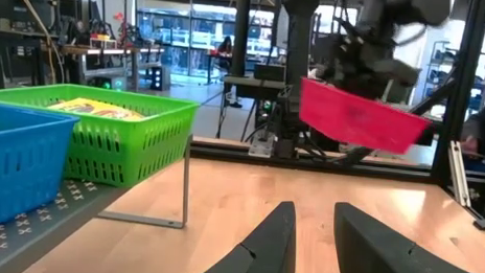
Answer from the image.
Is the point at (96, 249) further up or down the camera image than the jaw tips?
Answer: down
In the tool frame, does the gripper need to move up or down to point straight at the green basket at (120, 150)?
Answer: down
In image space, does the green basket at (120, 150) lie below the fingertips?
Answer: no
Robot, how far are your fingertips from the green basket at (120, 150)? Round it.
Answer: approximately 19 cm
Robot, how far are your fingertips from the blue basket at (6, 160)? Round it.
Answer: approximately 18 cm
